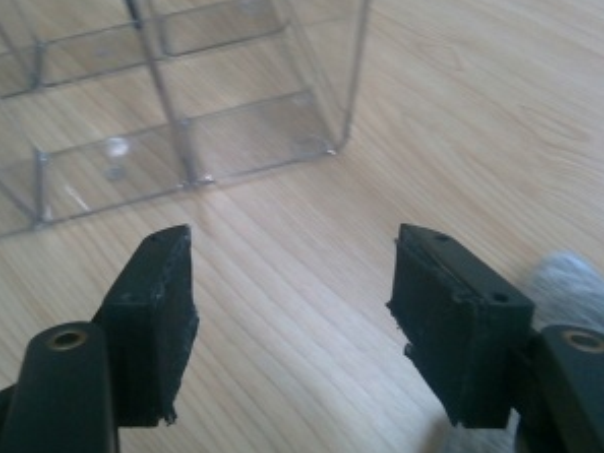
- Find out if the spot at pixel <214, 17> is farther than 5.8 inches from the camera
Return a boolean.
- true
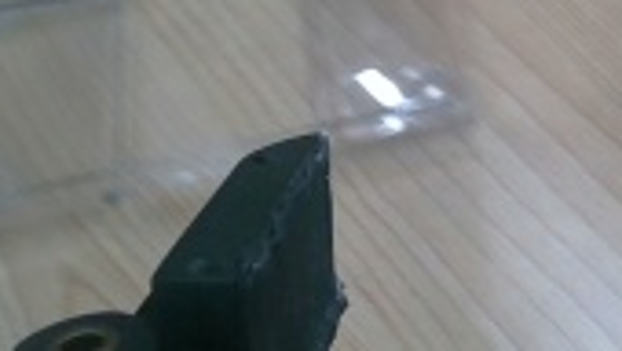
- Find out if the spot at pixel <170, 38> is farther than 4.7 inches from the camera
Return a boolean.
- true
